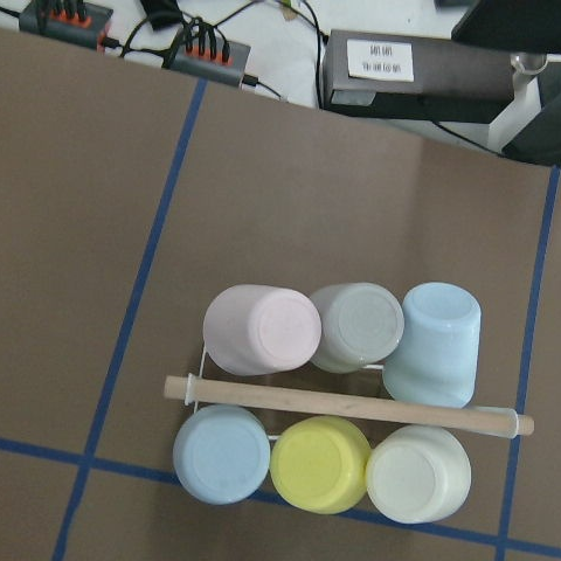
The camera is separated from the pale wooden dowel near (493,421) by 36.7 centimetres.
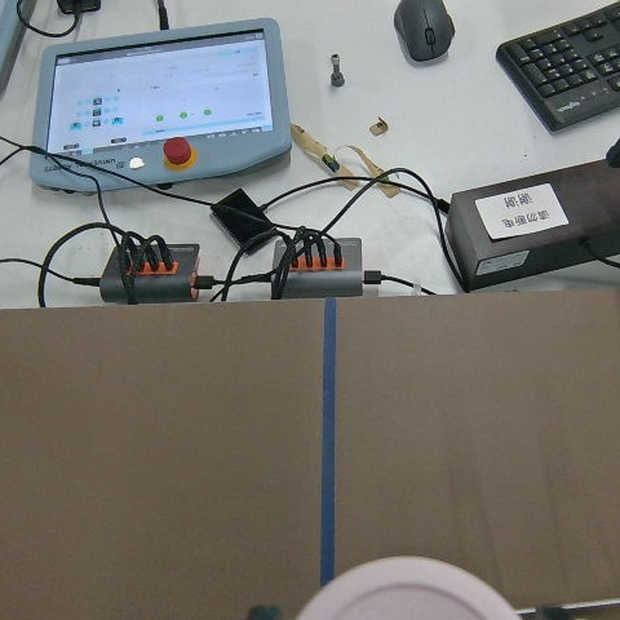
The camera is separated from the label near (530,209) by 58.7 centimetres.
